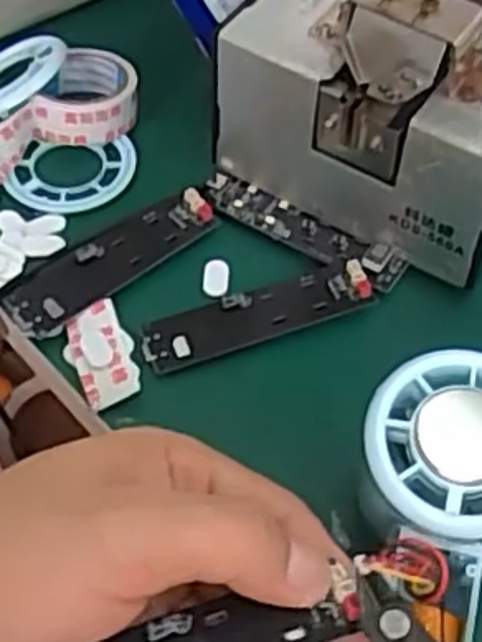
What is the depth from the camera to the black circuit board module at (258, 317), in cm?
38.2
